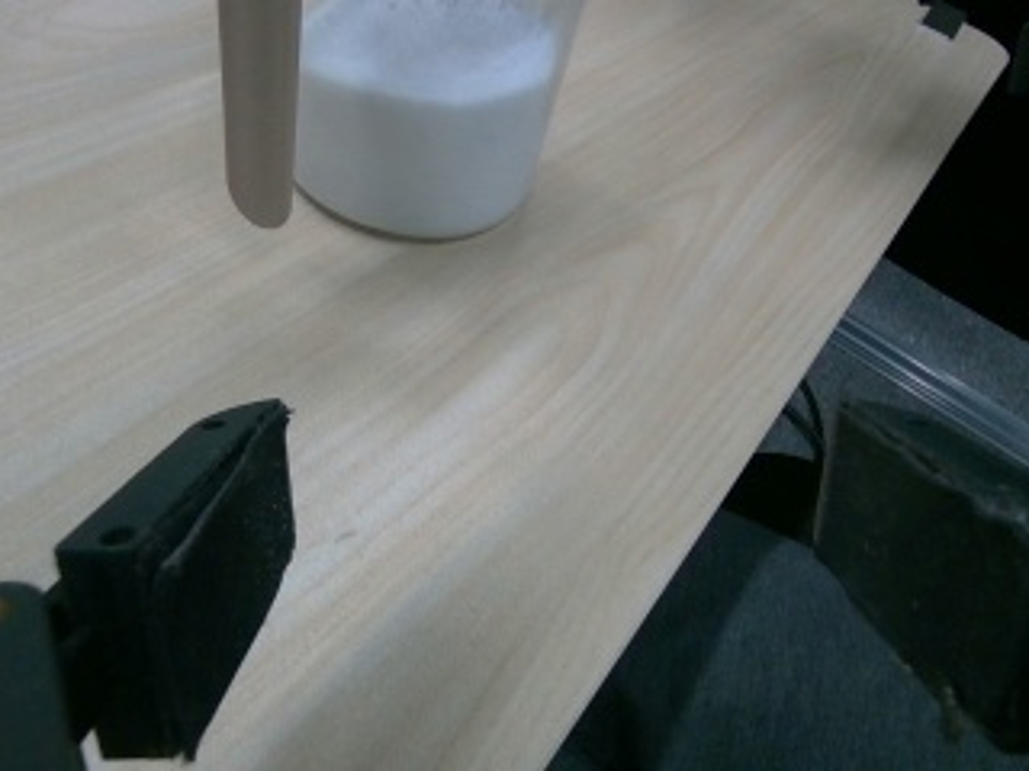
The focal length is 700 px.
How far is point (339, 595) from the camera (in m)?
0.141
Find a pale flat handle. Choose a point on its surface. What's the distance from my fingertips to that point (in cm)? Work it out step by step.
Where the fingertips would meet: at (561, 432), depth ~ 11.4 cm
Pale flat handle: at (258, 104), depth ~ 14.2 cm
Ahead = object depth - fingertip depth = 14.2 - 11.4 = 2.8 cm
Right of the fingertips ~ -5.9 cm
Down from the fingertips ~ -6.5 cm
Distance = sqrt(ahead**2 + right**2 + down**2) = sqrt(2.8**2 + (-5.9)**2 + (-6.5)**2) = 9.2 cm
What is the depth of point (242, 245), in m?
0.191
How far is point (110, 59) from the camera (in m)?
0.227
